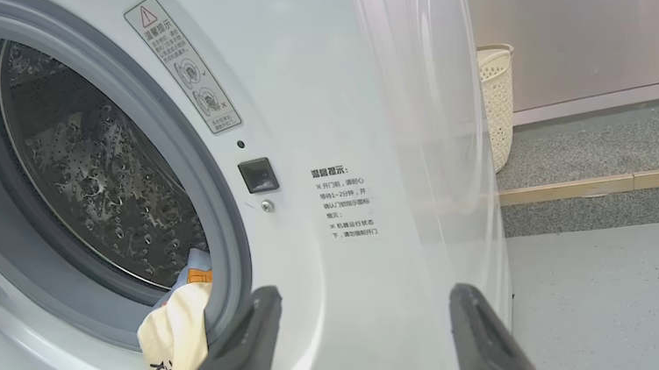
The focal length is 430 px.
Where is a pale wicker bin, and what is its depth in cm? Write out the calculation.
Location: (496, 96)
Edge pixels: (494, 45), (496, 172)
Size in the image = √((496 - 494)² + (172 - 45)²) = 127 px
True size ≈ 26.7 cm
Distance = focal length × true size / size in the image = 430 × 26.7 / 127 = 90.4 cm
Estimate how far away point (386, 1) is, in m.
0.22
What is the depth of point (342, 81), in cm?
21.5
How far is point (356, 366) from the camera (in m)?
0.34
